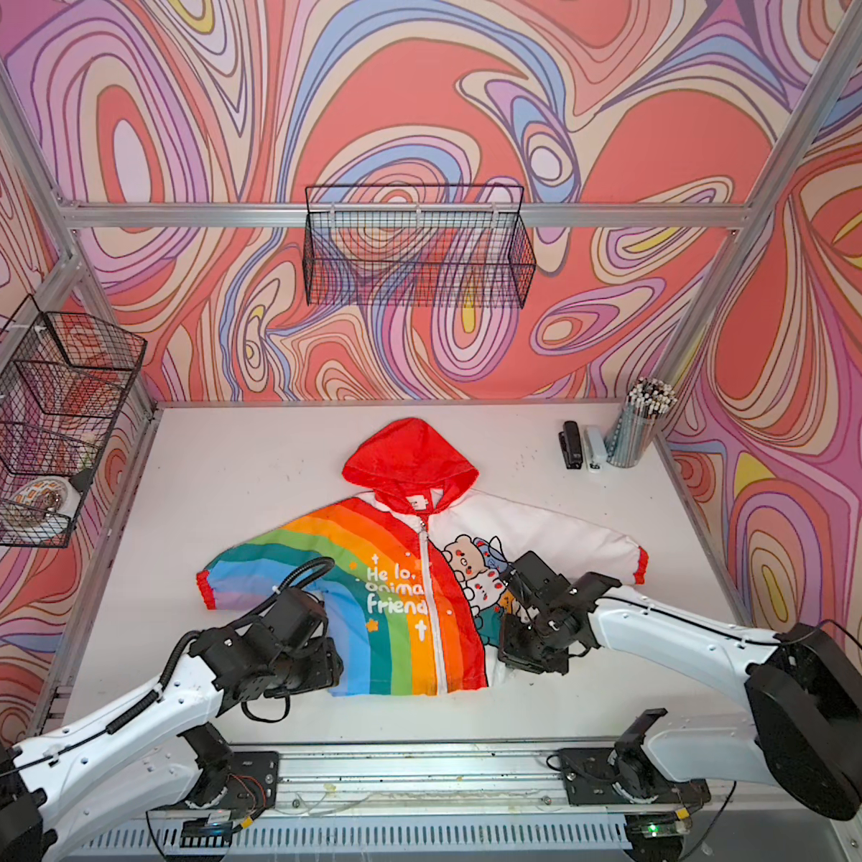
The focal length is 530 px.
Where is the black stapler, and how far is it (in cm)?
(569, 438), 111.4 cm
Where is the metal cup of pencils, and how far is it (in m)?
(628, 434), 1.047 m
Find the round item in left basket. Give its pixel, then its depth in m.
(46, 503), 0.720 m
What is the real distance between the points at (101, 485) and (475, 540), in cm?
75.7
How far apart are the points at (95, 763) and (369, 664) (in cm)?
45.5
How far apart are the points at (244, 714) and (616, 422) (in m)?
0.864
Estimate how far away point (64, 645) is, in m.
0.926
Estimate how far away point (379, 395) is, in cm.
125.5
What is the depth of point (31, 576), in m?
0.858
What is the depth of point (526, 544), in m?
0.987
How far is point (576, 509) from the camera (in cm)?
104.3
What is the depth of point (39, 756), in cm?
44.2
